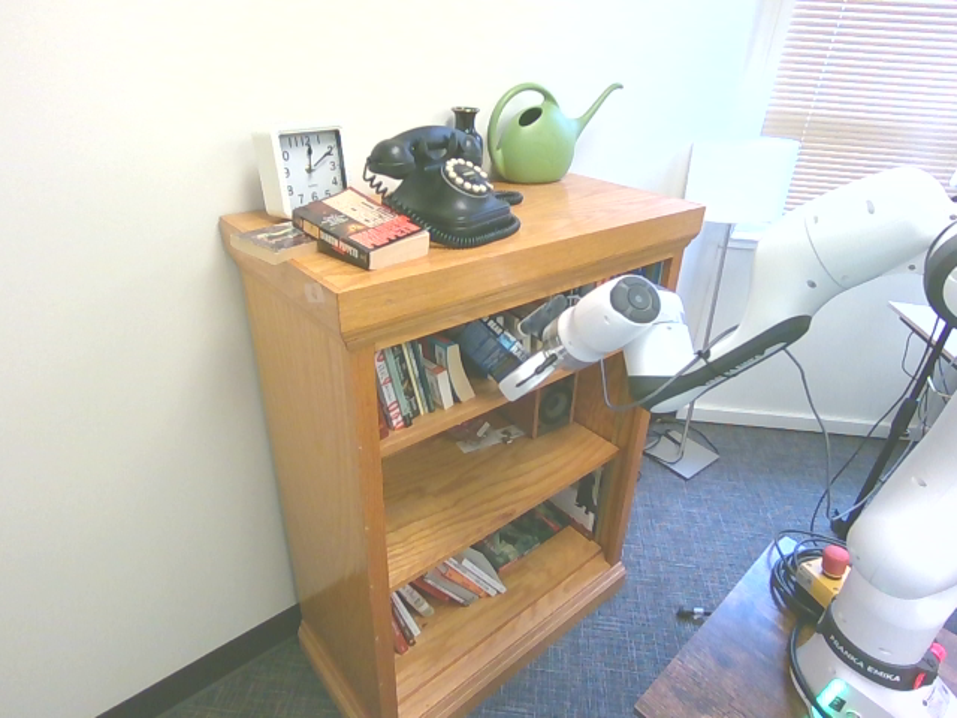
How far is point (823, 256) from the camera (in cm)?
64.3
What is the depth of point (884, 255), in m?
0.615
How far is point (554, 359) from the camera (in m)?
0.884
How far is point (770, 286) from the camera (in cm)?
69.0
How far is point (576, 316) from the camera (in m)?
0.823
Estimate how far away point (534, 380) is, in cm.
87.9
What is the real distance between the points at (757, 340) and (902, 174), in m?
0.220
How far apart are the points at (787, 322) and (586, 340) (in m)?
0.245
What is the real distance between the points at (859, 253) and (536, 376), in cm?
42.8
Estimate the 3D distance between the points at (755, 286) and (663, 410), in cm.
21.7
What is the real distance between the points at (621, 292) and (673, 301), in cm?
11.4
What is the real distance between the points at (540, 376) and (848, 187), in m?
0.444
